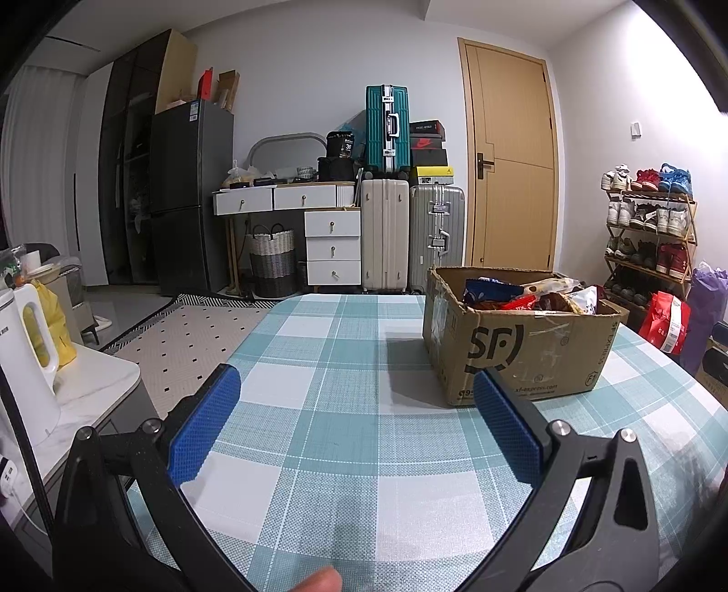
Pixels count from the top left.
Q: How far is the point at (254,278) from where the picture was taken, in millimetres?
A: approximately 1864 mm
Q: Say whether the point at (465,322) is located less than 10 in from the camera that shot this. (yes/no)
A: yes
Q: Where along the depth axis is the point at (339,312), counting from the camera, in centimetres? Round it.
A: approximately 49 cm
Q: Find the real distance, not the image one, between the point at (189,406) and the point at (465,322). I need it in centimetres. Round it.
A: approximately 21 cm
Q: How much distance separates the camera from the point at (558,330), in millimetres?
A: approximately 207 mm
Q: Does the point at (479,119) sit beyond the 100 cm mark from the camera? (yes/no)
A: yes
